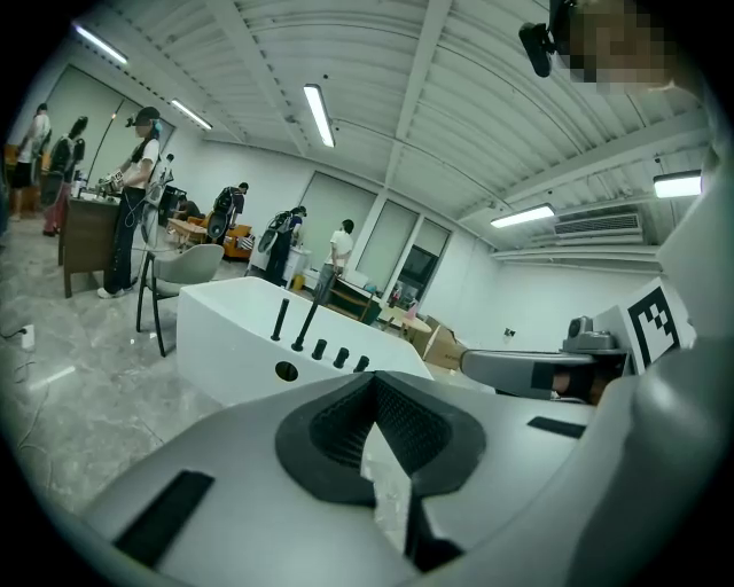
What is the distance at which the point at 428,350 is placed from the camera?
261.0cm

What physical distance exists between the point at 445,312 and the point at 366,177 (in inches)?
133.15

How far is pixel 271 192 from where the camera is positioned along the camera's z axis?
3237mm

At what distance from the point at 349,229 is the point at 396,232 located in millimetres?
1443

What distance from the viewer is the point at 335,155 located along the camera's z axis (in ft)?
9.735

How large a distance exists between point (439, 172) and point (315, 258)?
2874 mm

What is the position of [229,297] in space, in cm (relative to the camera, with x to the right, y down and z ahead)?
(-80.3, 3.4, 84.5)

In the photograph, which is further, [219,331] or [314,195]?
[314,195]

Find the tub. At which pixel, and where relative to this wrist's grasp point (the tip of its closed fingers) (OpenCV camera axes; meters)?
(224, 333), offset (-0.684, 0.141, 0.551)

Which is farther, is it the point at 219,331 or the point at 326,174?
the point at 326,174

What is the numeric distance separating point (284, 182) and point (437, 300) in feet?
14.117

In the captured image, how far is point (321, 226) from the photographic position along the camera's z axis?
3.536 m

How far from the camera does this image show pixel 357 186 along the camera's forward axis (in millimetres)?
3405

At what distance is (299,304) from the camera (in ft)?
4.394

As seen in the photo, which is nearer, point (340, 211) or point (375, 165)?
point (375, 165)

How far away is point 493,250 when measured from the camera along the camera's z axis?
356.9cm

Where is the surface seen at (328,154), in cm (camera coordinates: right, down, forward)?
(-83.4, -284.3, 298.3)

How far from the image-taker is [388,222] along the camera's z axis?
3598 millimetres
